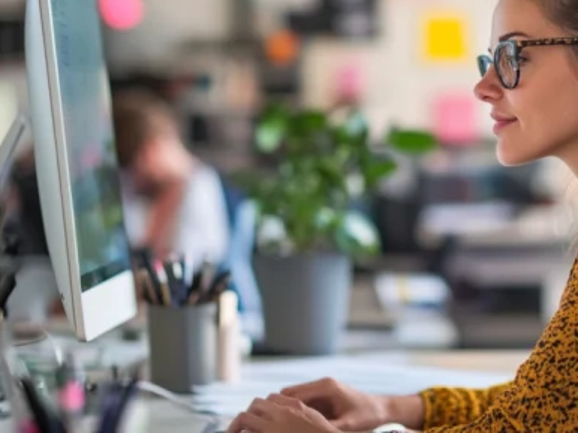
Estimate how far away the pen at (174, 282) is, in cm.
178.9
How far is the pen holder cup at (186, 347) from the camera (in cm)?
174.7
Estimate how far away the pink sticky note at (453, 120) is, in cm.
828.9
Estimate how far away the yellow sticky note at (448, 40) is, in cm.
832.0
